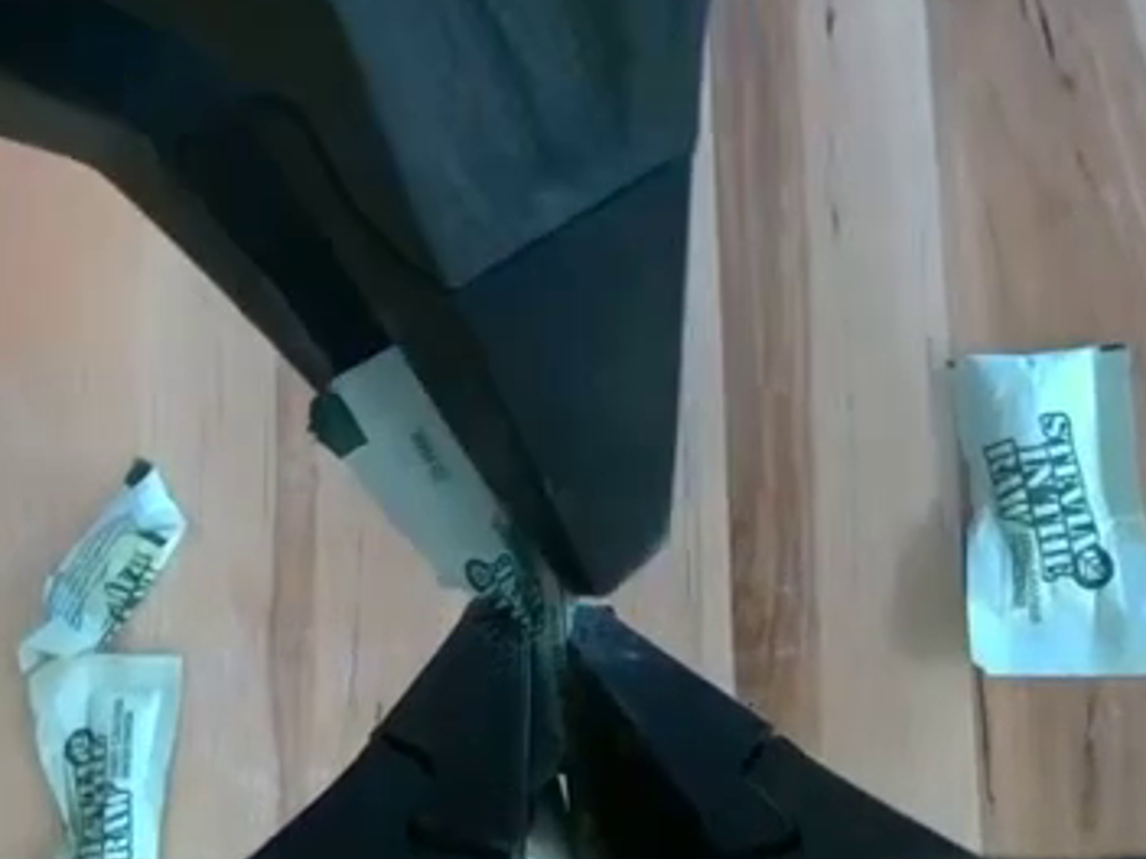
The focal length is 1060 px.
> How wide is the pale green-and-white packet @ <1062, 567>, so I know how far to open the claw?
3.2 centimeters.
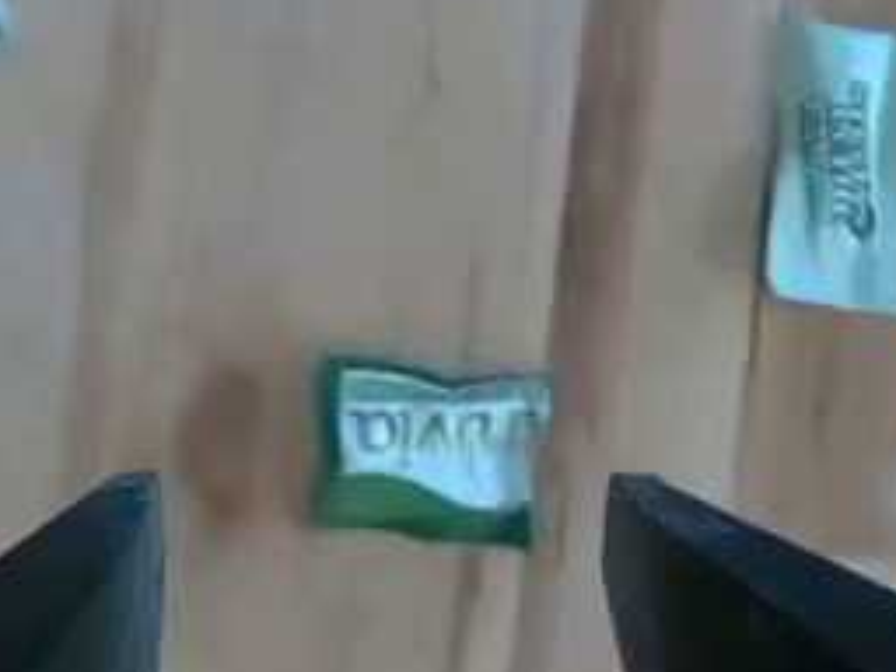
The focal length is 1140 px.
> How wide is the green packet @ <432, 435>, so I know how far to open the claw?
4.4 centimeters.
